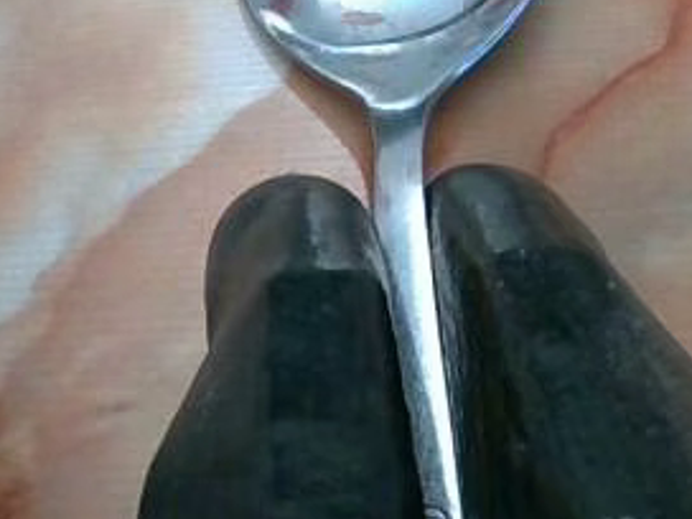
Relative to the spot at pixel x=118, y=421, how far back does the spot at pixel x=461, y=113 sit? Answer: About 0.9 inches.
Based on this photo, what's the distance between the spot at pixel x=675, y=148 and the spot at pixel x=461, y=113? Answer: About 0.9 inches.
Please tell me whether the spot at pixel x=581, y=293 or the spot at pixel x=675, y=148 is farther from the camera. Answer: The spot at pixel x=675, y=148.
